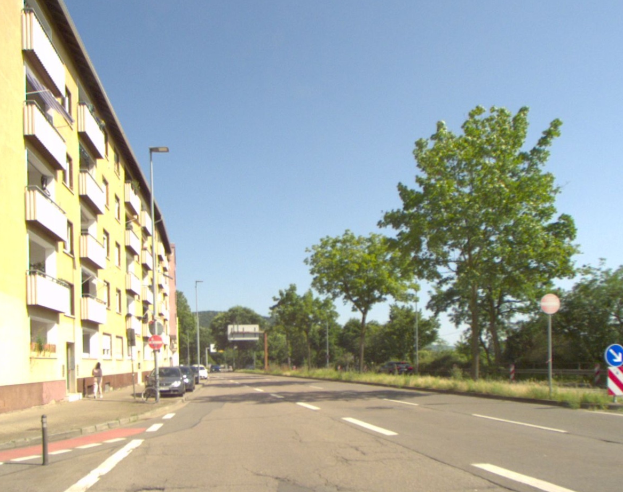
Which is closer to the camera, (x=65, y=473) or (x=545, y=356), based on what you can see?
(x=65, y=473)

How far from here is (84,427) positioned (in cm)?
1145

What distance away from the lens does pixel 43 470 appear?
260 inches

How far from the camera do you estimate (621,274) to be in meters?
30.9

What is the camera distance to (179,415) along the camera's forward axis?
14461 millimetres

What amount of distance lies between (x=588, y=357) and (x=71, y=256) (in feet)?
108

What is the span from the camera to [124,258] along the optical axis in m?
29.7

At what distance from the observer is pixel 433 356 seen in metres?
57.8

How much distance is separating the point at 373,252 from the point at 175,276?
114ft

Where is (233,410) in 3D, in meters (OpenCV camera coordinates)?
(-2.77, 5.71, 16.31)

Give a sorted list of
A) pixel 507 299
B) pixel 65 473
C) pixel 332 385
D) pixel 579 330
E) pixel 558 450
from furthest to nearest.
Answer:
pixel 507 299, pixel 579 330, pixel 332 385, pixel 558 450, pixel 65 473

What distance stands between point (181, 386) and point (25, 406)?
7829 mm

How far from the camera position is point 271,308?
51.7m

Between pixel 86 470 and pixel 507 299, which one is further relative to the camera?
pixel 507 299

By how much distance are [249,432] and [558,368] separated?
29995 mm

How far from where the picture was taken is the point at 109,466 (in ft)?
23.6

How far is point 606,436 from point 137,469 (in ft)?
29.3

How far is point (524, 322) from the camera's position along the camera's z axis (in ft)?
133

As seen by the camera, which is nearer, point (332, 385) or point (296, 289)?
point (332, 385)

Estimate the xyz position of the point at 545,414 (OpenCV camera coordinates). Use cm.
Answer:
(603, 442, 1309)

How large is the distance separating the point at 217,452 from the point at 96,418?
6.63m

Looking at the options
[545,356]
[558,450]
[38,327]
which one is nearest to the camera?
[558,450]

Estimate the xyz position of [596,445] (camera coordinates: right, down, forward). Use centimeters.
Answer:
(486, 348, 869)
